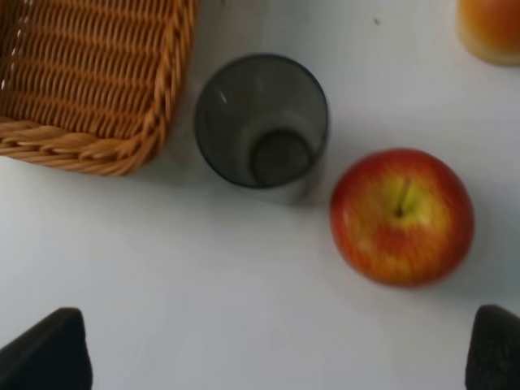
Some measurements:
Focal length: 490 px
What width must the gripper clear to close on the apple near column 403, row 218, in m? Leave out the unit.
0.075
